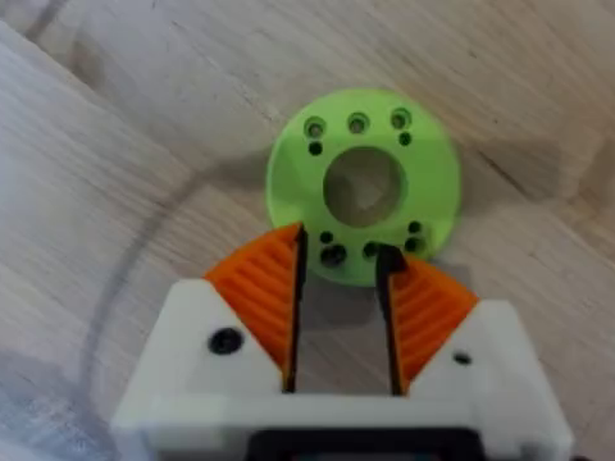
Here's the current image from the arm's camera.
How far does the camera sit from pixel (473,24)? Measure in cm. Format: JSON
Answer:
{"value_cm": 21.7}
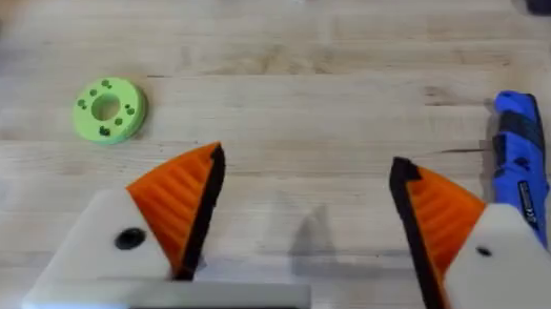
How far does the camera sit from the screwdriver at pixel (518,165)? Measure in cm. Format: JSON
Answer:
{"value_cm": 38.9}
